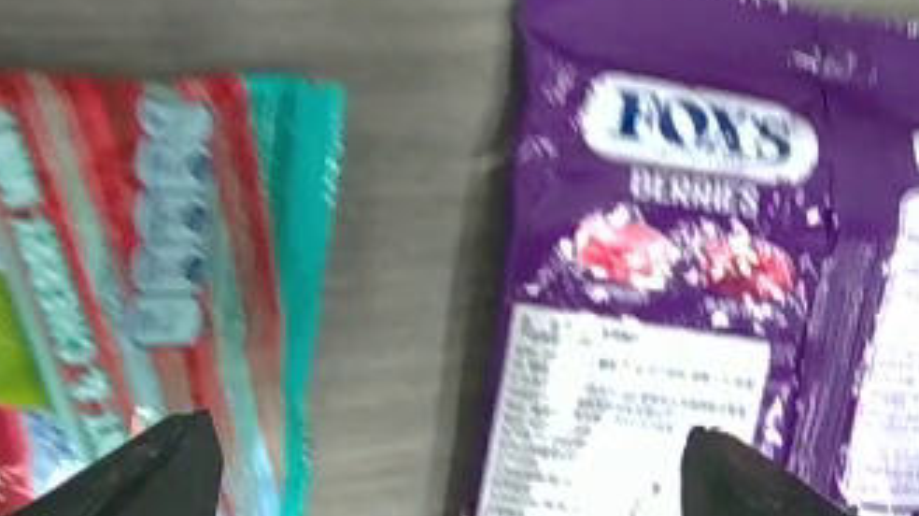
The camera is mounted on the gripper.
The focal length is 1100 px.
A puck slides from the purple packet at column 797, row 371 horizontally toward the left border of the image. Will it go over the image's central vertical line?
yes
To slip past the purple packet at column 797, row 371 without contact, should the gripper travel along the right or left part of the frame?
left
